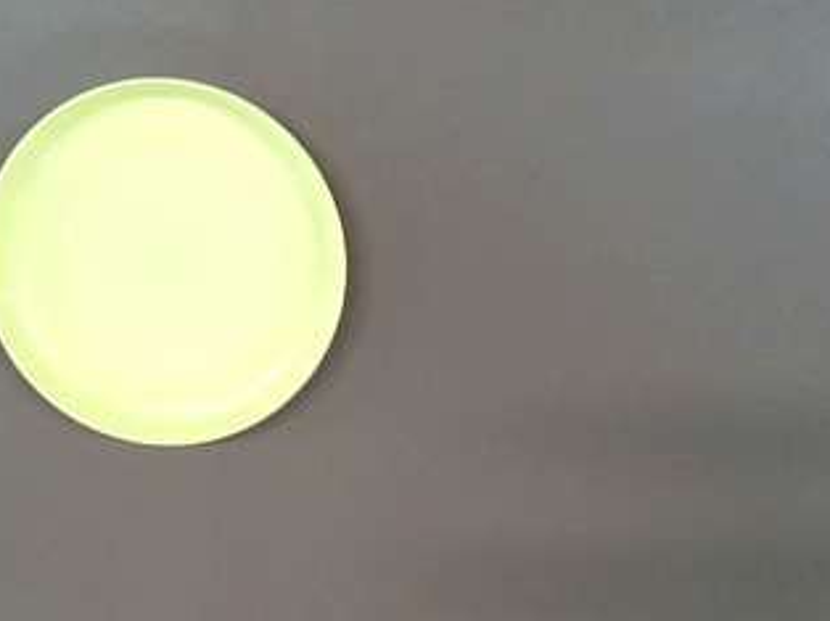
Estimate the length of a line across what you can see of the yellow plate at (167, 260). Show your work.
Actual size ≈ 18.6 cm
Edges: (163, 80), (163, 445)
Size in pixels = 445 - 80 = 365 px
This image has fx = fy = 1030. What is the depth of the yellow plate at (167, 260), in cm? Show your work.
Distance = focal length · actual size / size in pixels = 1030 · 18.6 / 365 = 52.5 cm
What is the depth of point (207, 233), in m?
0.53
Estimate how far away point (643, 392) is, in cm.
54.7
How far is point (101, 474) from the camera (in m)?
0.56
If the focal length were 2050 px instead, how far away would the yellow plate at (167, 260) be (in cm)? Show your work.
Distance = focal length · actual size / size in pixels = 2050 · 18.6 / 365 = 104.5 cm
